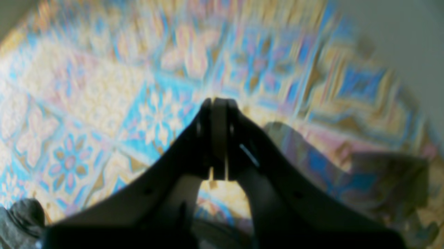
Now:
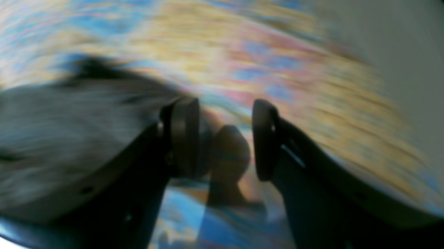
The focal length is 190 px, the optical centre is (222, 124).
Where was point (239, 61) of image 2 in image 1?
hidden
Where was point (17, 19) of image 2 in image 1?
[65, 146]
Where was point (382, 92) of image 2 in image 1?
out of view
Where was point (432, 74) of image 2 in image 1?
out of view
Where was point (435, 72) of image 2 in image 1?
out of view
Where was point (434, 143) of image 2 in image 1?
out of view
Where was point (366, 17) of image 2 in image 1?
out of view
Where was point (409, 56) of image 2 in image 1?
out of view
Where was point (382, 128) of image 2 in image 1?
out of view
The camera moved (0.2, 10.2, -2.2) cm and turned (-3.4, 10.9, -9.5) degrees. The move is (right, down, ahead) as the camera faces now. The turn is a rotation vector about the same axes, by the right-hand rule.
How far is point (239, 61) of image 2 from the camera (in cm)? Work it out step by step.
In image 1: hidden, so can't triangulate
Depth by eye ≈ 18.0 cm
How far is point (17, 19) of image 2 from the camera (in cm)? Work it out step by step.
In image 1: (65, 146)
Lens distortion: too large to triangulate
Depth by eye ≈ 21.8 cm
